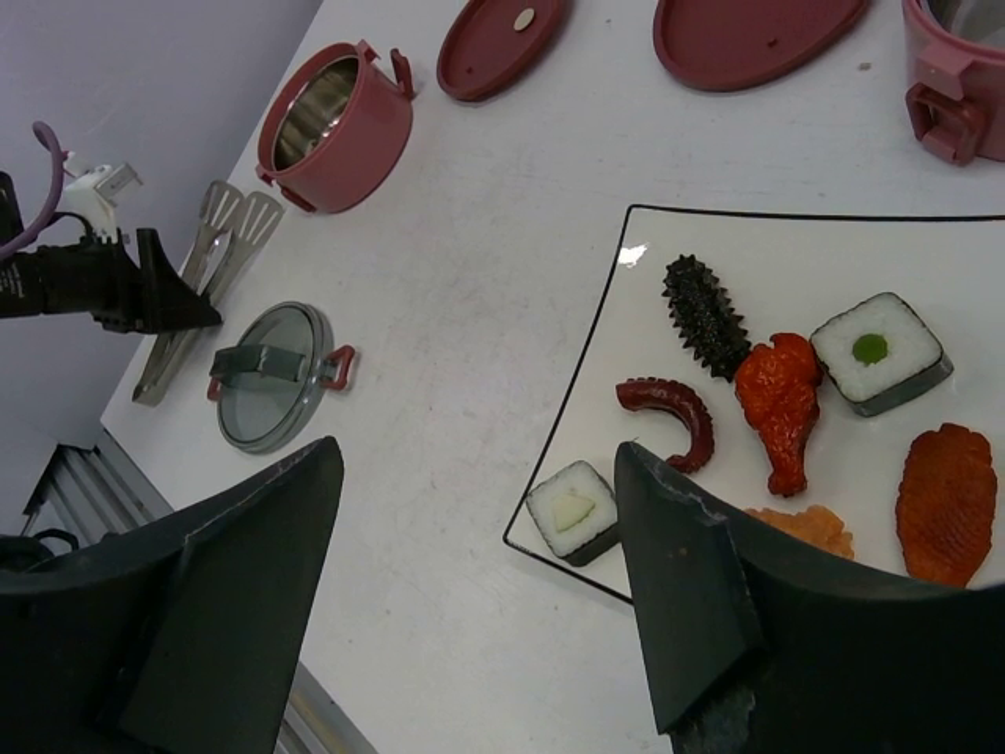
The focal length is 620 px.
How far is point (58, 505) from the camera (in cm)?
76.1
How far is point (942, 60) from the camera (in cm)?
25.6
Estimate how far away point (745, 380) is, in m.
0.288
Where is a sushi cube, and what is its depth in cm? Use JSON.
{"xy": [881, 357], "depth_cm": 26.0}
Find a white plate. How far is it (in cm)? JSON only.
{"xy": [790, 270], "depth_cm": 32.5}
